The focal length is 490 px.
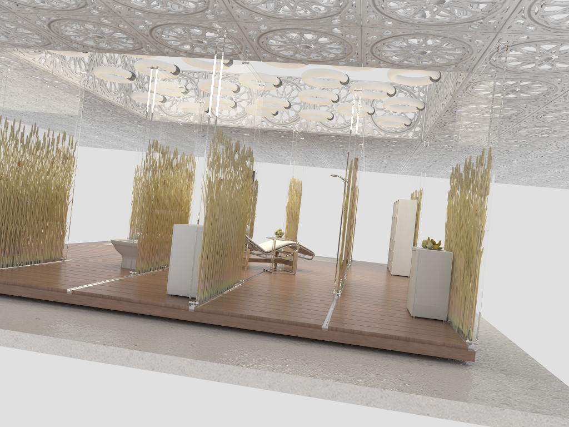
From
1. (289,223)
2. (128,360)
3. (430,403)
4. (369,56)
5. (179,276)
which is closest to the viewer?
(430,403)

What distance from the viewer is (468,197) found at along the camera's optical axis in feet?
15.5

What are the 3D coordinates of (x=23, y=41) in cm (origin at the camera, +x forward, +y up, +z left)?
(551, 192, 292)

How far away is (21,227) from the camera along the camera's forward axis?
5.80m

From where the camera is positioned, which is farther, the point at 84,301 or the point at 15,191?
the point at 15,191

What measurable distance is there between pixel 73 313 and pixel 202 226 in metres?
1.43

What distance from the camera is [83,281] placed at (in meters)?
5.31

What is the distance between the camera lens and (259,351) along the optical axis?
13.0 feet

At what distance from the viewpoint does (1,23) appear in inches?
224

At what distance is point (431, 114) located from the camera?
9.27 m

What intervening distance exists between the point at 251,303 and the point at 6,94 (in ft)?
11.4

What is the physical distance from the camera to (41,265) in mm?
6127

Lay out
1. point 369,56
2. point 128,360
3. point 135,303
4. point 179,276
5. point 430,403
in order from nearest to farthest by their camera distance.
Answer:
point 430,403, point 128,360, point 135,303, point 179,276, point 369,56

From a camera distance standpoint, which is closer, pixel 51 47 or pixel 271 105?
pixel 51 47

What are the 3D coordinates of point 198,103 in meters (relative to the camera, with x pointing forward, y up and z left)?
(7.59, 1.69, 1.33)

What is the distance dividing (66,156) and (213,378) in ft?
14.0

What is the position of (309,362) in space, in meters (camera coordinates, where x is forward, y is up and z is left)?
(3.80, -1.14, -0.19)

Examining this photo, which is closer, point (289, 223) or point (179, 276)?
point (179, 276)

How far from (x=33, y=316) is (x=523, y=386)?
408 cm

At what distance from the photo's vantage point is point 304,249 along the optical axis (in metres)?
8.41

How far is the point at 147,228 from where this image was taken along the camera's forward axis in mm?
6275

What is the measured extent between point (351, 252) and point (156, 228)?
16.4 ft

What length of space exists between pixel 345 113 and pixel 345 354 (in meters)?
6.31
